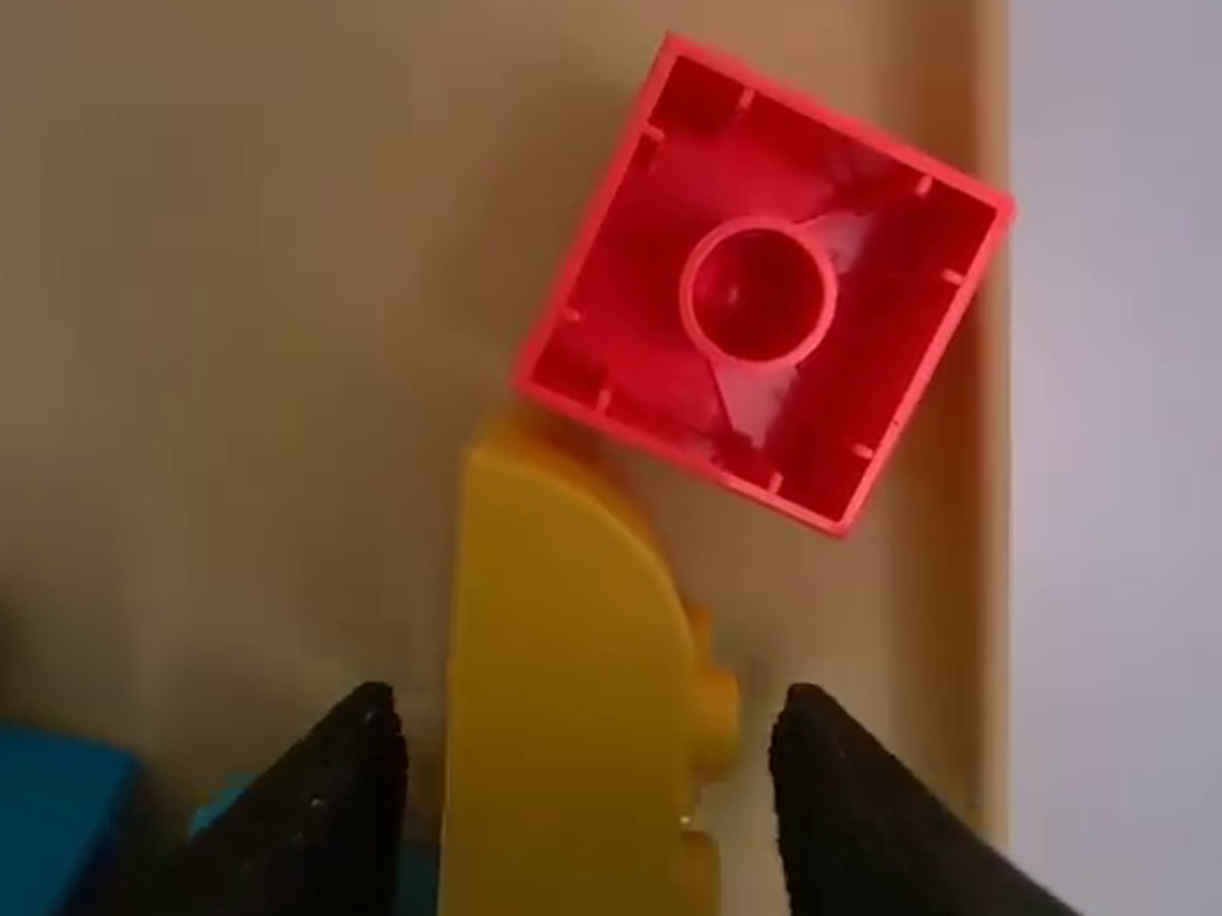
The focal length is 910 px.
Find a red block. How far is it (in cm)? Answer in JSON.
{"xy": [770, 277], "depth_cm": 8.3}
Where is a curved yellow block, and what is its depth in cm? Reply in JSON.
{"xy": [590, 701], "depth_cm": 7.1}
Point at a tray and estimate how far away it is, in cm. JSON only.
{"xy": [223, 137], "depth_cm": 9.6}
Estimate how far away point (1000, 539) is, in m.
0.101
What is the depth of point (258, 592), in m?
0.103
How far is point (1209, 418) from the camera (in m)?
0.101
